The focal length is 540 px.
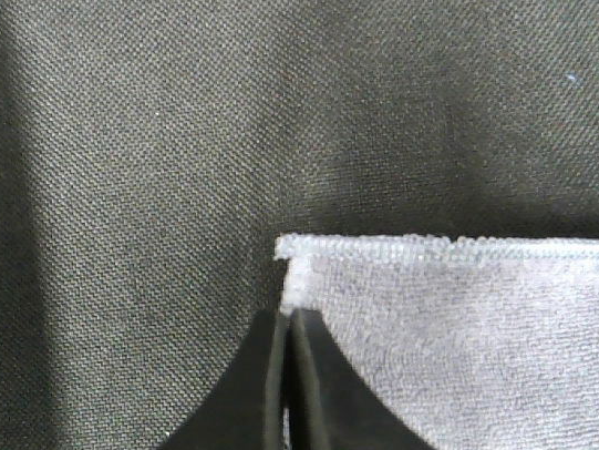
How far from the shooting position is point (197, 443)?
0.231 ft

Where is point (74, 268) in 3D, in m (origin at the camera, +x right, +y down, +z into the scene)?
(-0.079, 0.015, 0.191)

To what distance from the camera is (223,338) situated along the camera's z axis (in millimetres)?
189

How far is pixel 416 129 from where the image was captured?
18.9 centimetres

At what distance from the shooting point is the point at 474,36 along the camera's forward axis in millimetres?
188

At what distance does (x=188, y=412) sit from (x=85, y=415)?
36mm

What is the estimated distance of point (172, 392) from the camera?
0.630 feet

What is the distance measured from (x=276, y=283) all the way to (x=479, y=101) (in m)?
0.093

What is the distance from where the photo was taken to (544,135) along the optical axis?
0.614ft

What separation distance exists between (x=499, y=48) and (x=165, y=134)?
119 mm

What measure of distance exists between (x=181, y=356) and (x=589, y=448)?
0.129m

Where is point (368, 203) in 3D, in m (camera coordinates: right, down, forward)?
(0.024, -0.007, 0.189)

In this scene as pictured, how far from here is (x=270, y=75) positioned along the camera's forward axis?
0.625 ft

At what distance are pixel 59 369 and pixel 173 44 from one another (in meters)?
0.120

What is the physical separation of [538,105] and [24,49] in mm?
181

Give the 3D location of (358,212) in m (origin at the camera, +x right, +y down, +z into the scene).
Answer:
(0.020, -0.004, 0.189)

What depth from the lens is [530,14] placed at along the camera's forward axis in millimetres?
187

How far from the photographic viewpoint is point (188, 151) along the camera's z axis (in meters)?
0.190
